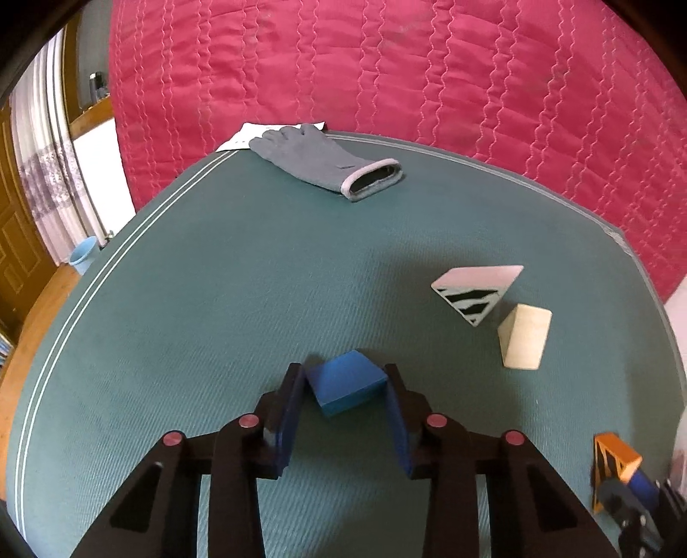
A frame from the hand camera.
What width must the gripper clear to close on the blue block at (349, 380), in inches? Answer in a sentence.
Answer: To fit around the blue block at (349, 380), the fingers should spread 1.2 in.
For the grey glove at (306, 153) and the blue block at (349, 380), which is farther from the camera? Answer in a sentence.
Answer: Depth comparison of the grey glove at (306, 153) and the blue block at (349, 380): the farther is the grey glove.
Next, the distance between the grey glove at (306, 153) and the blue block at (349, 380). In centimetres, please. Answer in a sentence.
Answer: The distance of the grey glove at (306, 153) from the blue block at (349, 380) is about 24.5 cm.
